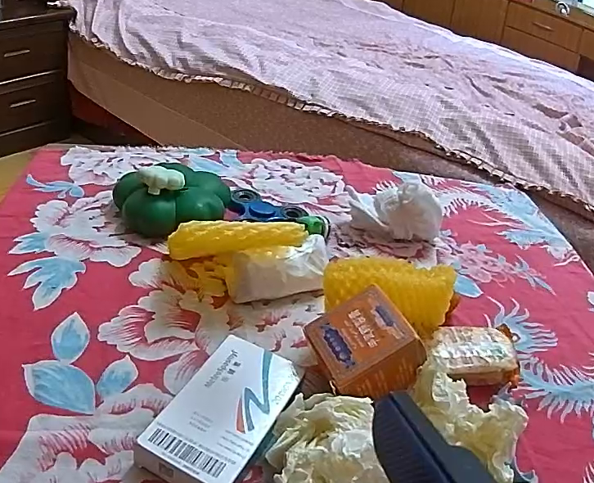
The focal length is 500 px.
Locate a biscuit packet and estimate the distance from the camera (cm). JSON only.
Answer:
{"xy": [473, 355], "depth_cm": 29.4}

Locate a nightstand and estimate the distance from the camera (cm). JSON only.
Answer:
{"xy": [11, 81], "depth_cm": 147.8}

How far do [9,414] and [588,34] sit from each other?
3.364m

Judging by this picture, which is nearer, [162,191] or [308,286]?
[308,286]

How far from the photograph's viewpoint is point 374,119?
1.043m

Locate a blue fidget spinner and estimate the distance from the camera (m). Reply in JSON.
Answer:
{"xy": [264, 208], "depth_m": 0.421}

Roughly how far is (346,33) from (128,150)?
145.5 centimetres

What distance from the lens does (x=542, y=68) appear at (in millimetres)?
2018

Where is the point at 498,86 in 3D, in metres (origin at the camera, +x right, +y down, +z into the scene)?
(0.624, -0.455, 1.383)

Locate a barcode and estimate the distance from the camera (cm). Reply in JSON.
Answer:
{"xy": [187, 453], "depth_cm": 20.8}

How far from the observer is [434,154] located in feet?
3.158

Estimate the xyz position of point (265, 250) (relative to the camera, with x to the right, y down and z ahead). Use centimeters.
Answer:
(-2.0, 0.6, 32.7)

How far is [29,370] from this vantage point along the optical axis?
0.809 ft

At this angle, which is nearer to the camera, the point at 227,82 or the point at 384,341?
the point at 384,341

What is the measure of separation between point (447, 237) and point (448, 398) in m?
0.247

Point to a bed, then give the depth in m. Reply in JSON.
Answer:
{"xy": [354, 73], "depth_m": 1.145}

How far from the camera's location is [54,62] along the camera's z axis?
1.573 meters

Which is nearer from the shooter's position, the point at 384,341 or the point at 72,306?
the point at 384,341

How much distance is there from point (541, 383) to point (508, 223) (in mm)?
234

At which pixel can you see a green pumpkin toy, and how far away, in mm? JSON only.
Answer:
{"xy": [166, 196], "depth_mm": 376}

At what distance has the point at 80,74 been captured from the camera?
1587mm

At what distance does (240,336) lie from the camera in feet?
1.004

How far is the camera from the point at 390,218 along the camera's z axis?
1.370 ft
